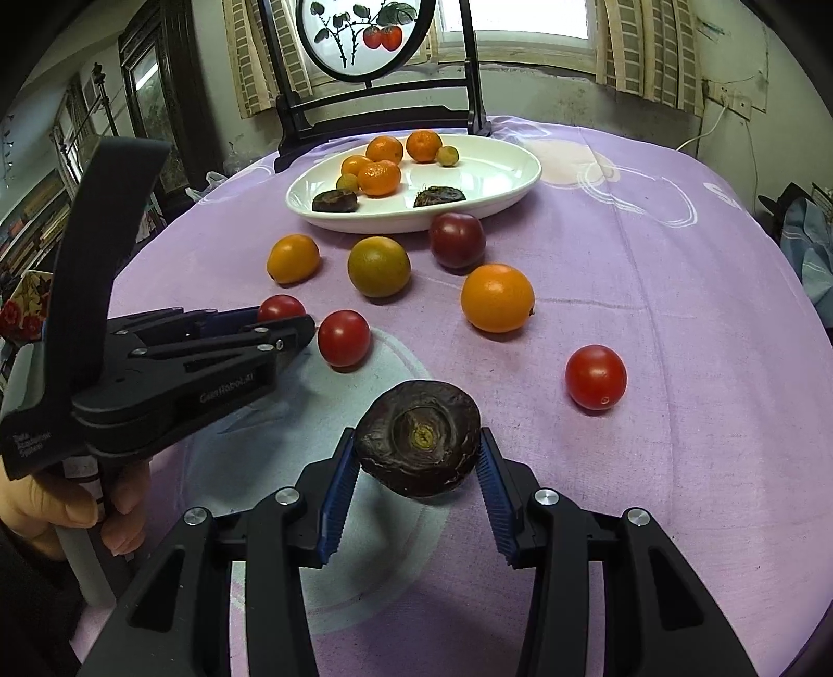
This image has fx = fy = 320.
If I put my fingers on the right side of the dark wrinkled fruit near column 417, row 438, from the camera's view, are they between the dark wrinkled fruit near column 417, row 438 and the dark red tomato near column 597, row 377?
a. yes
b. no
a
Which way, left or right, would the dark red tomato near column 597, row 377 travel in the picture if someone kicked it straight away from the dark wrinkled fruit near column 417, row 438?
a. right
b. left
a
